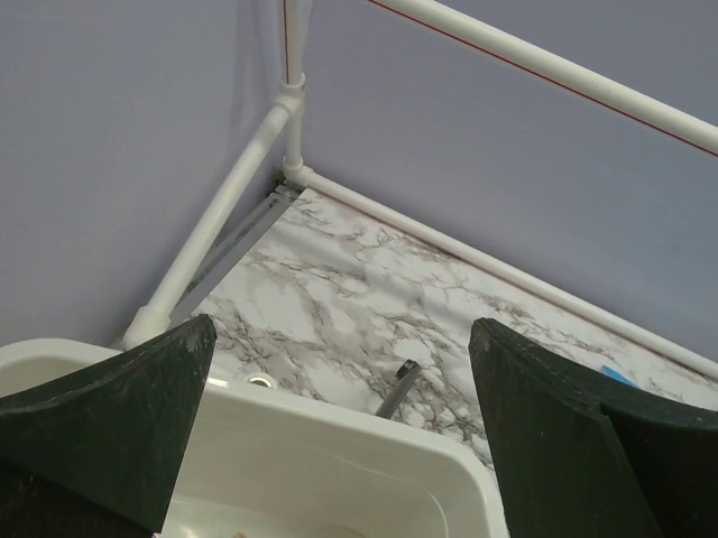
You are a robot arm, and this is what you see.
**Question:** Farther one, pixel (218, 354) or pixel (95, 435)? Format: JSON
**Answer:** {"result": "pixel (218, 354)"}

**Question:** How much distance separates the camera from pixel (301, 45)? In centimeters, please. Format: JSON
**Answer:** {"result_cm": 50.1}

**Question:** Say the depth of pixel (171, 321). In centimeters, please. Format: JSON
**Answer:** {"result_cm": 50.4}

